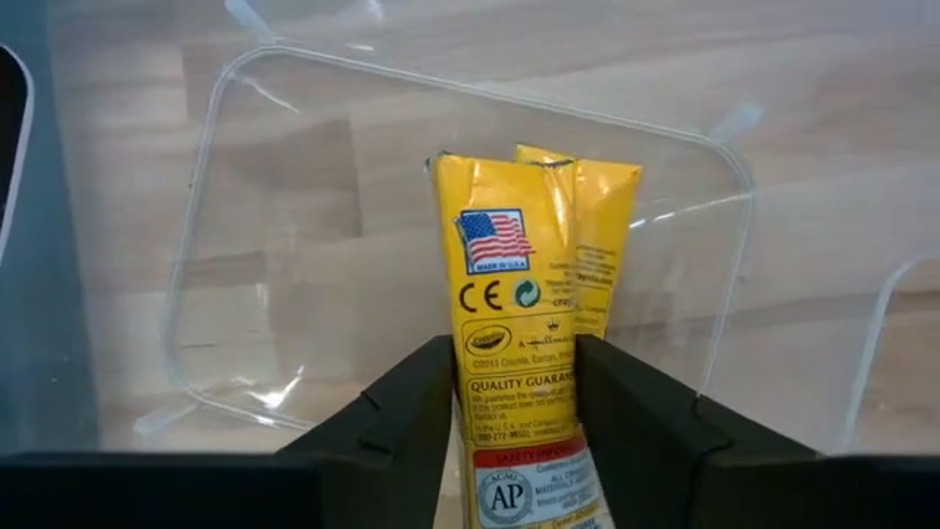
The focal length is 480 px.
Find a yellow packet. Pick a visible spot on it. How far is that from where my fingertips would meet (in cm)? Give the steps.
Where the fingertips would meet: pixel (518, 352), depth ≈ 11.0 cm
Yellow packet: pixel (530, 485), depth ≈ 9.7 cm
Forward = object depth - fingertip depth = 9.7 - 11.0 = -1.3 cm
Right of the fingertips ≈ 0.2 cm
Down from the fingertips ≈ 2.5 cm
Total distance = √(forward² + right² + down²) = √((-1.3)² + 0.2² + 2.5²) = 2.8 cm
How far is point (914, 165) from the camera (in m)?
0.141
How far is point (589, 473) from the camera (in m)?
0.102
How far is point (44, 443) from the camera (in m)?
0.162
